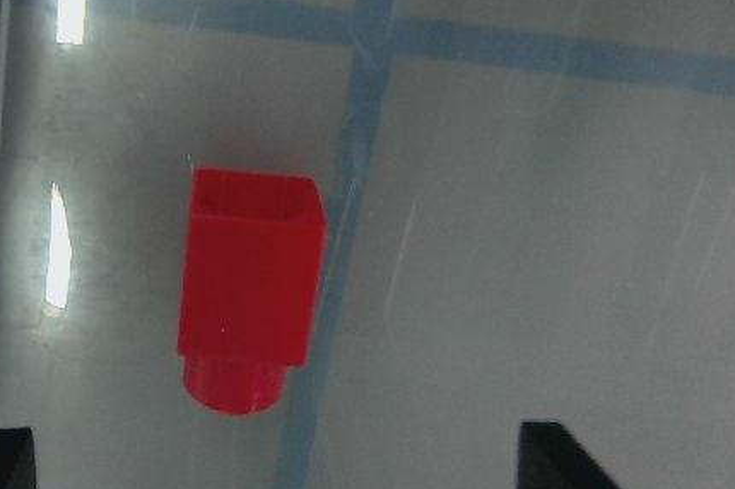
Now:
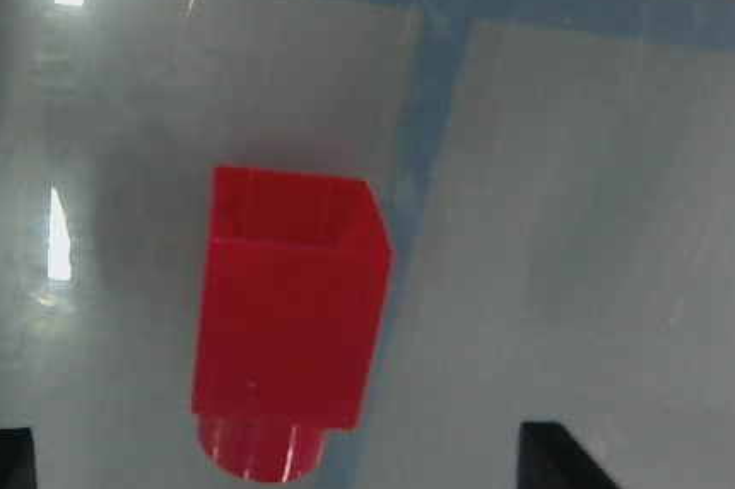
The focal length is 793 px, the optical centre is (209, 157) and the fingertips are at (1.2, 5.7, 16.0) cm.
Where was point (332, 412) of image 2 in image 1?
[286, 351]
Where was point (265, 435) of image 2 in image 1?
[235, 372]
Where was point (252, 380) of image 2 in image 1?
[223, 325]
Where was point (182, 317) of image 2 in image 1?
[171, 291]
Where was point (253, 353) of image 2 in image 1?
[224, 304]
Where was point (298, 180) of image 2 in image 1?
[260, 179]
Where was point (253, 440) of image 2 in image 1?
[226, 377]
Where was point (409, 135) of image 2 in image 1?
[347, 146]
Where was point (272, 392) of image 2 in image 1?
[239, 334]
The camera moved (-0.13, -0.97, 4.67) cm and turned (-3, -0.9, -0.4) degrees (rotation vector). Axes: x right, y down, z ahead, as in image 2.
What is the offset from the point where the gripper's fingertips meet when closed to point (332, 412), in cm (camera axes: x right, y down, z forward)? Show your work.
Same point in image 1: (286, 351)
Lens distortion: small
With the camera's turn undone = (286, 351) rotated by (3, 0.9, 0.4) degrees = (296, 308)
Parallax in y = 308 - 412 = -104 px
Pixels from centre = 308 - 157 = 151 px
Depth = (focal length * move down - pixels from centre * move ahead) / parallax = (793 * (-0.97) - 151 * 4.67) / (-104) = (-769.21 - 705.17) / (-104) = -1474.38 / (-104) = 14.2 cm
Right of the camera = (x - centre x) * depth / focal length = (332 - 209) * 14.2 / 793 = 2.2 cm
Down from the camera = (y - centre y) * depth / focal length = (412 - 157) * 14.2 / 793 = 4.6 cm
Offset = (right, down, depth) - fingertips = (2.2, 4.6, 14.2) - (1.2, 5.7, 16.0) = (1.0, -1.1, -1.8) cm
Between the fingers? maybe
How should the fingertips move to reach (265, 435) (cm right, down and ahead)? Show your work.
Same point in image 1: (235, 372)
Lens distortion: small
With the camera's turn undone = (235, 372) rotated by (3, 0.9, 0.4) degrees = (246, 328)
Parallax in y = 328 - 435 = -107 px
Pixels from centre = 328 - 157 = 171 px
Depth = (focal length * move down - pixels from centre * move ahead) / parallax = (793 * (-0.97) - 171 * 4.67) / (-107) = (-769.21 - 798.57) / (-107) = -1567.78 / (-107) = 14.7 cm
Right of the camera = (x - centre x) * depth / focal length = (265 - 209) * 14.7 / 793 = 1.0 cm
Down from the camera = (y - centre y) * depth / focal length = (435 - 157) * 14.7 / 793 = 5.2 cm
Offset = (right, down, depth) - fingertips = (1.0, 5.2, 14.7) - (1.2, 5.7, 16.0) = (-0.2, -0.5, -1.3) cm
Between the fingers? yes
